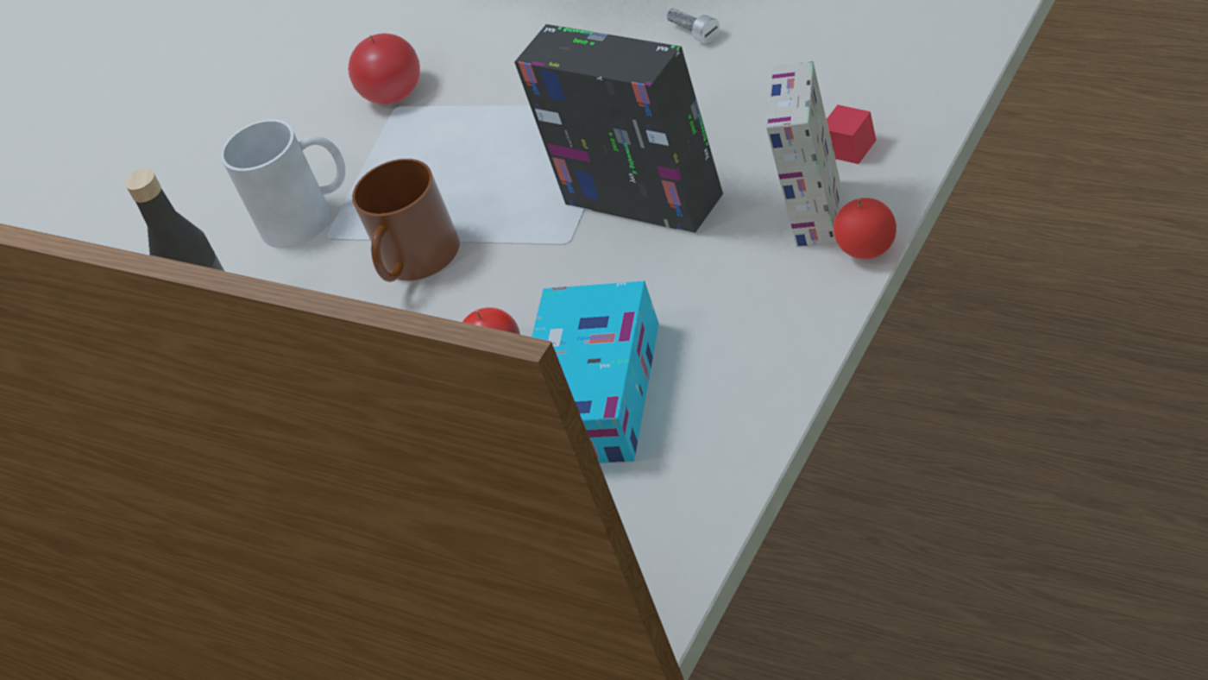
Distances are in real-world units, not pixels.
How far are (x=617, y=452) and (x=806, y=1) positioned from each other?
2.220ft

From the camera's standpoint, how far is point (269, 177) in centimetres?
205.8

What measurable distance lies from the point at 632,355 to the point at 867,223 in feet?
0.854

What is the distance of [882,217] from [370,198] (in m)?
0.540

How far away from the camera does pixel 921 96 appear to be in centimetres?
203.6

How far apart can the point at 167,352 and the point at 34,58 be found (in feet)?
3.632

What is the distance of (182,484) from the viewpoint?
1.745m

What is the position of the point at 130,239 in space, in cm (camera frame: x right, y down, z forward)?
(-53.4, -11.4, 221.0)

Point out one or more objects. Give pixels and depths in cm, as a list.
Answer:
- box (803,153): 183.6 cm

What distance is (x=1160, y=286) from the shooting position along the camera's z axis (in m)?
3.009

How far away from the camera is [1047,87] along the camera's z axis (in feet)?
11.127

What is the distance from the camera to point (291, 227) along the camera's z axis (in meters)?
2.107

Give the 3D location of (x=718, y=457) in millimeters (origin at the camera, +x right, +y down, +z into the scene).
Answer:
(103, 106, 1761)

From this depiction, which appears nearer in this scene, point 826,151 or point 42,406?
point 42,406

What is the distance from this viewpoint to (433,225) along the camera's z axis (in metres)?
2.001

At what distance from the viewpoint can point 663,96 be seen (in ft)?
6.112

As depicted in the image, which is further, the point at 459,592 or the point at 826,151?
the point at 826,151

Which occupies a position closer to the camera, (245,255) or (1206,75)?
(245,255)
